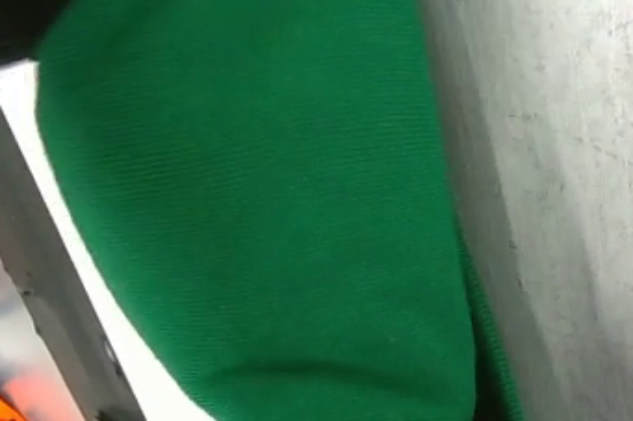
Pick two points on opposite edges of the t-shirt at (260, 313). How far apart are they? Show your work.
True size ≈ 4.8 cm
Opposite edges: (151, 348), (461, 250)
Apparent size = sqrt((461 - 151)^2 + (348 - 250)^2) = 325 px
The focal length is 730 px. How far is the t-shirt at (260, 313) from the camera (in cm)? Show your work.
Depth = focal length * true size / apparent size = 730 * 4.8 / 325 = 10.8 cm
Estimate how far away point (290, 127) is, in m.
0.100
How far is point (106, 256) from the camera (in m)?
0.104
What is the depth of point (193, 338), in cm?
10.5
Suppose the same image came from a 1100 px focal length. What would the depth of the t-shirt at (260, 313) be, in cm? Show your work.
Depth = focal length * true size / apparent size = 1100 * 4.8 / 325 = 16.2 cm
